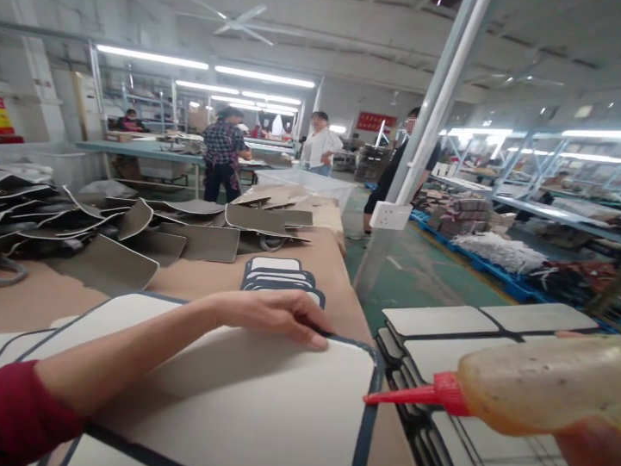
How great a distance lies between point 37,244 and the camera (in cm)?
81.2

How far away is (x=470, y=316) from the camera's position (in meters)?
0.84

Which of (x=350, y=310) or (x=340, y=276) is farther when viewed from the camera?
(x=340, y=276)

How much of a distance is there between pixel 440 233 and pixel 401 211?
10.269ft

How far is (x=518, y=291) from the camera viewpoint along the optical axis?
2.35m

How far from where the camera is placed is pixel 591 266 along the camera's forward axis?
2183mm

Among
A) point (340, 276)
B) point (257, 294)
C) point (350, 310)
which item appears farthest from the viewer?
point (340, 276)

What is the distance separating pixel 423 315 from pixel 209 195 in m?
3.16

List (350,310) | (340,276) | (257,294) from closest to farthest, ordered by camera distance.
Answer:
1. (257,294)
2. (350,310)
3. (340,276)

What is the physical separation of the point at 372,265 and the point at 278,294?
609mm

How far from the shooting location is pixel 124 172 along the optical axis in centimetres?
372.6

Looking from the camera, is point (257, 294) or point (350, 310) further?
point (350, 310)

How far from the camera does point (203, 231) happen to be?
0.93 metres

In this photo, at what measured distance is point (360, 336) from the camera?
68.3cm

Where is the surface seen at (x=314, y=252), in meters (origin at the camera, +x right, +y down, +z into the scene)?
(0.018, 0.107, 1.104)

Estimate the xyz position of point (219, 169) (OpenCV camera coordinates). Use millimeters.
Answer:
(-972, -911, 2889)

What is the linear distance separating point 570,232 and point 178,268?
15.716ft

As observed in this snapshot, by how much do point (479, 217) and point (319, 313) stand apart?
11.091 feet

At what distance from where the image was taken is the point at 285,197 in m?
1.63

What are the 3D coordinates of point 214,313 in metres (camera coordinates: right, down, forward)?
(-0.079, 0.088, 0.227)

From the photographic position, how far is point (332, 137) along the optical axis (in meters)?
2.72

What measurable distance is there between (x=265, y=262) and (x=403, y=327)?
0.46 metres
